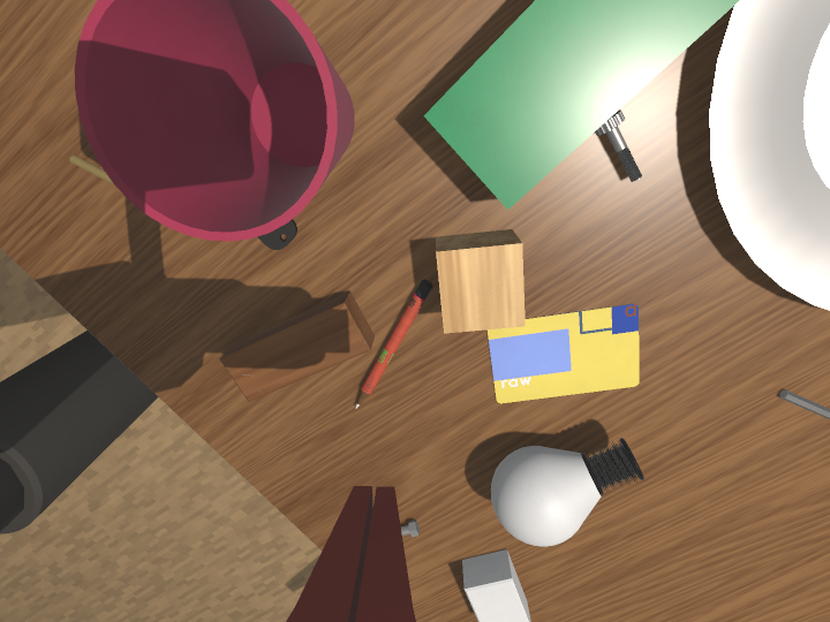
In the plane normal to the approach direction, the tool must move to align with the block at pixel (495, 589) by 0.06 m to the right and 0.21 m down.
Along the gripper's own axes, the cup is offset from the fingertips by 0.08 m to the left, 0.09 m up and 0.13 m forward.
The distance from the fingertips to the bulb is 0.18 m.
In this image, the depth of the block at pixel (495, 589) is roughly 0.32 m.
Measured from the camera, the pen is 0.28 m away.
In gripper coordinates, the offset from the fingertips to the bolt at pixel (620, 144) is 0.11 m to the right, 0.07 m up and 0.16 m forward.
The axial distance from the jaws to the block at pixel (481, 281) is 0.14 m.
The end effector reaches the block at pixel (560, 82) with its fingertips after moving 0.07 m to the right, 0.10 m up and 0.14 m forward.
